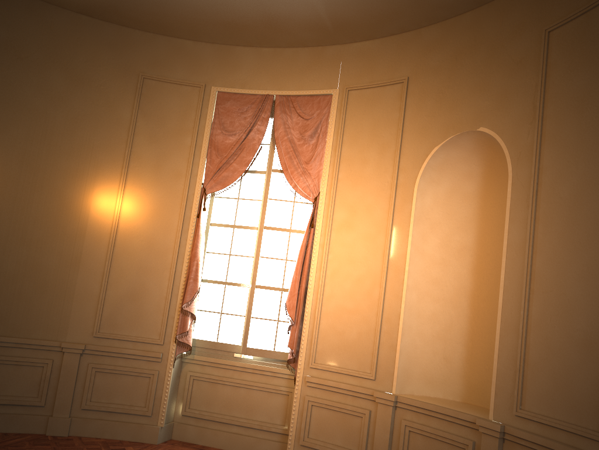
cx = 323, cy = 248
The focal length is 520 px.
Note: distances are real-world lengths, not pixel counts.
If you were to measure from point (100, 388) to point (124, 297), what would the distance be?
0.92 meters

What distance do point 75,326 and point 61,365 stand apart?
1.29ft

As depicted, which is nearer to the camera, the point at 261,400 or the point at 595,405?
the point at 595,405

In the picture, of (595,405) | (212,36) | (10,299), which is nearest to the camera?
(595,405)

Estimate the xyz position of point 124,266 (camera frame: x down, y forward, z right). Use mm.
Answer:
(185, 5360, -2052)

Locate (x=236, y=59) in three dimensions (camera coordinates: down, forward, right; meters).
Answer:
(-2.07, 5.68, -0.95)

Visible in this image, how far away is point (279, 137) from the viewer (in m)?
5.46

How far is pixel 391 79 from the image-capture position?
16.4ft

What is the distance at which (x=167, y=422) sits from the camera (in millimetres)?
5364

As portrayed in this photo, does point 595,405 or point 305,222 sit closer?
point 595,405

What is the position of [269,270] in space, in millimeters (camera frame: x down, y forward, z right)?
(228, 5393, -556)

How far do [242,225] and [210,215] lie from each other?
39 centimetres

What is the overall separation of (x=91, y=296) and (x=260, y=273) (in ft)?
5.63

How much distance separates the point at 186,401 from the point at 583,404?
12.7 feet

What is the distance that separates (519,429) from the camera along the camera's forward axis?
3456 mm

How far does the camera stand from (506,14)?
424 cm

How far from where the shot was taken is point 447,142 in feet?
14.8

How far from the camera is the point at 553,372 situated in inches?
131

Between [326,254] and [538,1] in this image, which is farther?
[326,254]

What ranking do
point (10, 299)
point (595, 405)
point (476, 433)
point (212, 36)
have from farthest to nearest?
point (212, 36) > point (10, 299) > point (476, 433) > point (595, 405)

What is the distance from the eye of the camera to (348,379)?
15.5ft

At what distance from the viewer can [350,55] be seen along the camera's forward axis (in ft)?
17.5

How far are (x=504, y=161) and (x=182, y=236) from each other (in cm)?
325
